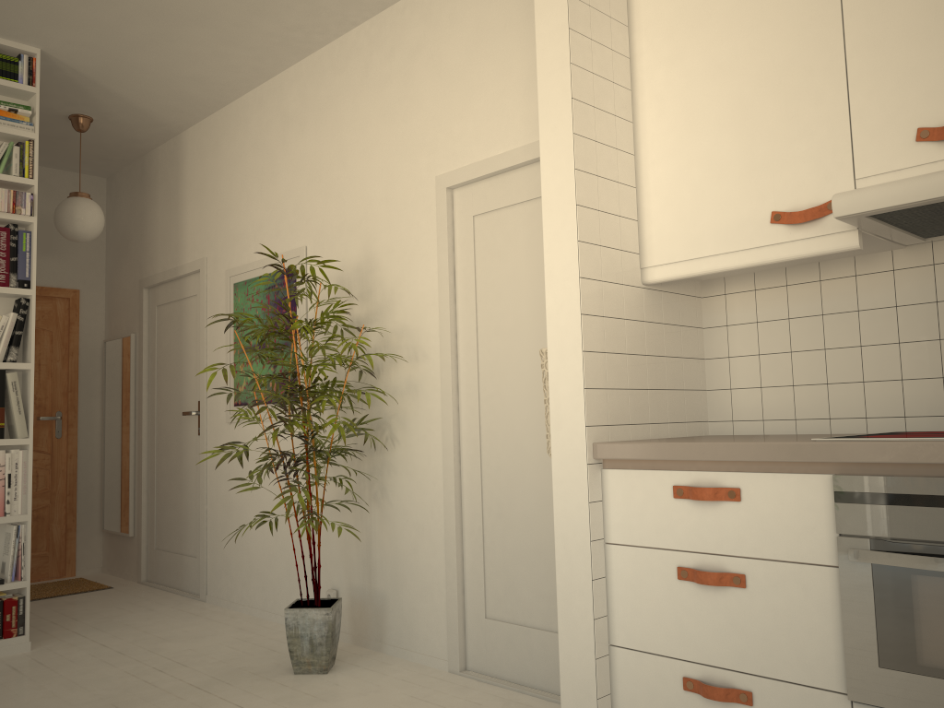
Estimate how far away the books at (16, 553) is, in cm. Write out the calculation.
Endpoints: (16, 525), (15, 580)
Physical span ≈ 26.2 cm
Span in pixels = √((16 − 15)² + (580 − 525)²) = 55 px
Focal length ≈ 820 px
Distance from the camera = focal length × physical span / span in pixels = 820 × 26.2 / 55 = 390.6 cm
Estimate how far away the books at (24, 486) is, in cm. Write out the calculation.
Endpoints: (24, 449), (23, 514)
Physical span ≈ 31.4 cm
Span in pixels = √((24 − 23)² + (514 − 449)²) = 65 px
Distance from the camera = focal length × physical span / span in pixels = 820 × 31.4 / 65 = 396.1 cm
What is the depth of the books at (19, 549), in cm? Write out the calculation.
Endpoints: (19, 524), (17, 580)
Physical span ≈ 26.6 cm
Span in pixels = √((19 − 17)² + (580 − 524)²) = 56 px
Distance from the camera = focal length × physical span / span in pixels = 820 × 26.6 / 56 = 389.5 cm
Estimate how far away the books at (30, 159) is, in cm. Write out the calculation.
Endpoints: (29, 139), (29, 178)
Physical span ≈ 19.4 cm
Span in pixels = 178 − 139 = 39 px
Distance from the camera = focal length × physical span / span in pixels = 820 × 19.4 / 39 = 407.9 cm
